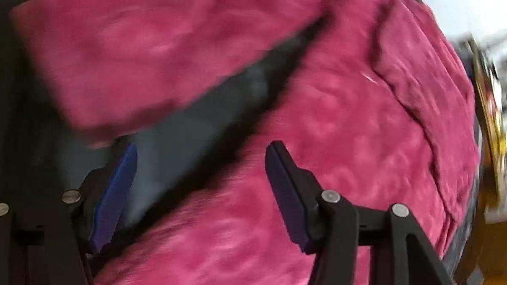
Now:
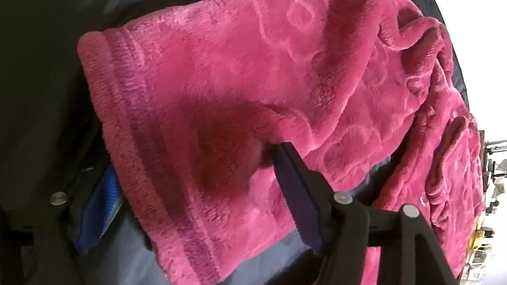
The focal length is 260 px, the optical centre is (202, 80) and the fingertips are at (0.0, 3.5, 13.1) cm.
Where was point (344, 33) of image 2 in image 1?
out of view
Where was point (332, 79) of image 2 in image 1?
out of view
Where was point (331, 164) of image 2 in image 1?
[214, 43]
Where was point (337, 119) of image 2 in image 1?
[207, 9]
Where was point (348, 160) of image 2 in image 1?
[233, 38]
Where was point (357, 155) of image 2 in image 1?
[244, 34]
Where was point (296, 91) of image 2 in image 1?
out of view
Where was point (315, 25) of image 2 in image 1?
out of view
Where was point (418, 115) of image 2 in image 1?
[324, 0]
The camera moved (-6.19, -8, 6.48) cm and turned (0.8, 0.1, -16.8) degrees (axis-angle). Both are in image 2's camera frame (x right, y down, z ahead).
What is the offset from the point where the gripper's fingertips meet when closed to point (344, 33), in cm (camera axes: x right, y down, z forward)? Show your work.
Match in image 1: out of view, so can't triangulate
Depth ≈ 15.5 cm
Right of the camera ≈ 9.7 cm
Down from the camera ≈ -3.2 cm
From the fingertips = (right, down, depth) - fingertips = (9.7, -3.2, 15.5) - (0.0, 3.5, 13.1) = (9.7, -6.7, 2.4) cm
Between the fingers? no
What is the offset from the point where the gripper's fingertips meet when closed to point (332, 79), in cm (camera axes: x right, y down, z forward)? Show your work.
Match in image 1: out of view, so can't triangulate
Depth ≈ 14.3 cm
Right of the camera ≈ 7.9 cm
Down from the camera ≈ -0.1 cm
From the fingertips = (right, down, depth) - fingertips = (7.9, -0.1, 14.3) - (0.0, 3.5, 13.1) = (7.9, -3.6, 1.2) cm
Between the fingers? no
